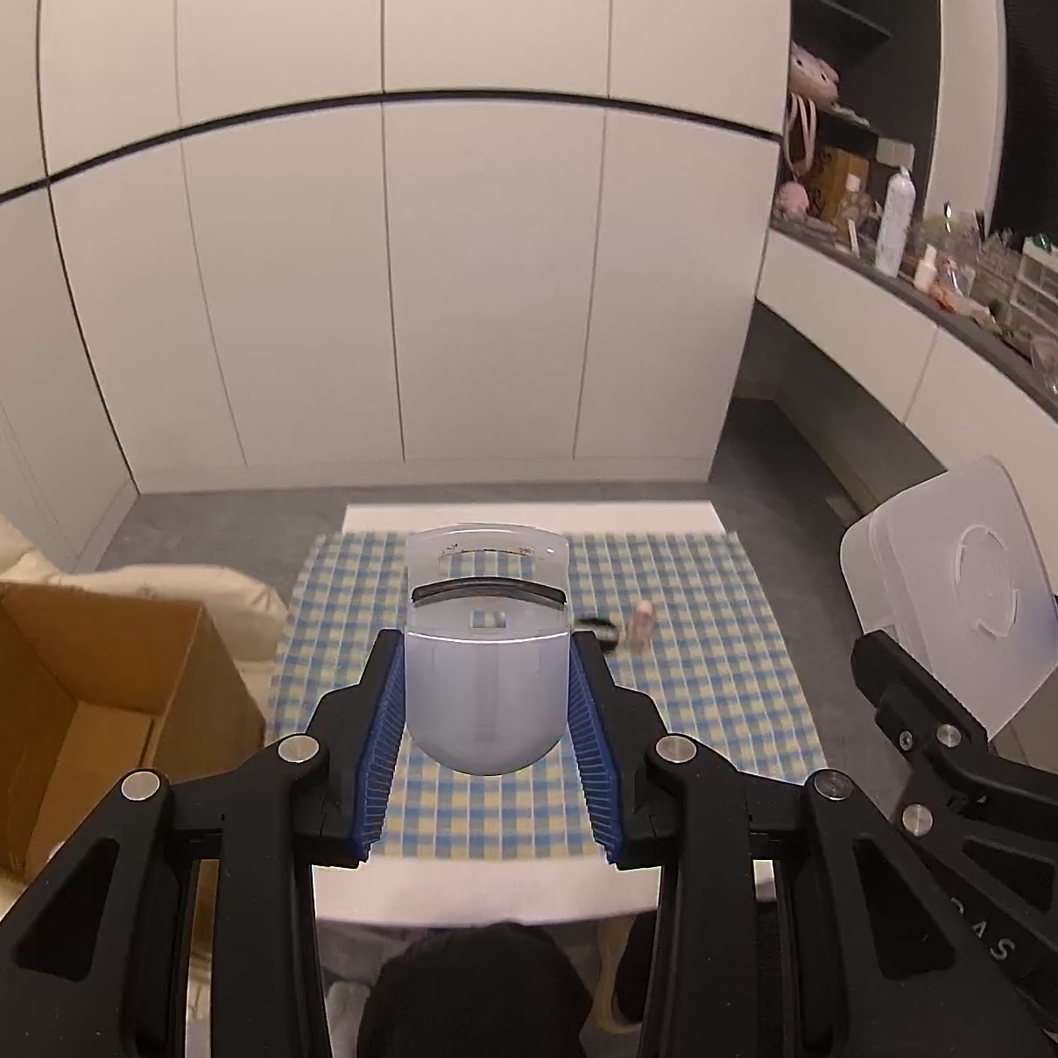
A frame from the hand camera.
In the comparison between the brown cardboard box located at <57, 708> and the small translucent container located at <486, 691>, the closer to the camera is the small translucent container.
A grasp on the small translucent container located at <486, 691> requires a jaw opening of about three centimetres.
The distance of the brown cardboard box located at <57, 708> from the blue-and-yellow checked tablecloth located at <705, 673> is about seventy-eight centimetres.
